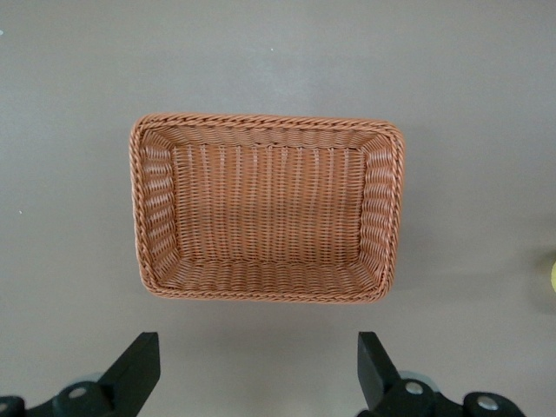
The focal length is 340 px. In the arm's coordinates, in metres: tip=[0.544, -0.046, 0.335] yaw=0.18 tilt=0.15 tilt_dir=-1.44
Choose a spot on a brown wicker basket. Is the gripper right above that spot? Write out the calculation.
Brown wicker basket: at (257, 208)
Going straight down, the gripper lands at: (275, 200)
Error right in the image: about -0.025 m
Error up in the image: about -0.011 m
Image right, in the arm's axes = (cos(yaw), sin(yaw)) = (cos(0.18), sin(0.18)) = (0.984, 0.179)
Image up, in the arm's axes = (-sin(yaw), cos(yaw)) = (-0.179, 0.984)
Move = error right * image right + error up * image up = -0.025 * (0.984, 0.179) + (-0.011) * (-0.179, 0.984) = (-0.023, -0.015) m
New position = tip + move = (0.544, -0.046) + (-0.023, -0.015) = (0.521, -0.061) m
Length of the move = sqrt((-0.023)^2 + (-0.015)^2) = 0.027 m
Lined up (within 0.02 m)? 0.027 >= 0.02, so no
